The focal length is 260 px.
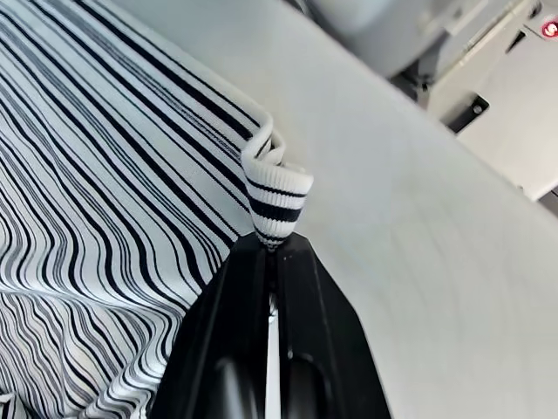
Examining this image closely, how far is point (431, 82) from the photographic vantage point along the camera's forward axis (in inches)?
8.06

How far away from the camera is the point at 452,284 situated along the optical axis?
81mm

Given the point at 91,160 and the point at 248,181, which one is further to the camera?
the point at 91,160

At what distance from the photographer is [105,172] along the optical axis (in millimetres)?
122

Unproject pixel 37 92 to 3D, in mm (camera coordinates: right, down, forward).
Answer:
(-131, -70, 140)

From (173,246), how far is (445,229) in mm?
100

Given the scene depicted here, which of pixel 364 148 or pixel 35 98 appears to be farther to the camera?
pixel 35 98

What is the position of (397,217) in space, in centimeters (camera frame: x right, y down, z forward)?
(3.8, -0.2, 8.5)

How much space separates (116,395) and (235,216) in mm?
121

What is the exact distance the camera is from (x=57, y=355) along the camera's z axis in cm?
15.8

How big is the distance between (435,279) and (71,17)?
0.667ft

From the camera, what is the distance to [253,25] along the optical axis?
97 millimetres

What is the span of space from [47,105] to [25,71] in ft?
0.10

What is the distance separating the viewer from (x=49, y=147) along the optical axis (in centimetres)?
13.7

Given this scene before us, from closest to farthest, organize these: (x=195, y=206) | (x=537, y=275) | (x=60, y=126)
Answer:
(x=537, y=275)
(x=195, y=206)
(x=60, y=126)

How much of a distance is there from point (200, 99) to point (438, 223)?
97 mm

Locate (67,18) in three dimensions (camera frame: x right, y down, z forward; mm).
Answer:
(-110, -106, 133)

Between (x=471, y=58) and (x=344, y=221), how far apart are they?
0.715 feet

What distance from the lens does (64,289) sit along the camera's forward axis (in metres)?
0.14

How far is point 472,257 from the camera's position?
0.08 meters

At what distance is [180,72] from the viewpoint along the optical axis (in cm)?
10.8

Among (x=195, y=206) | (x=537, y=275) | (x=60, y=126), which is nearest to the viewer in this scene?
(x=537, y=275)
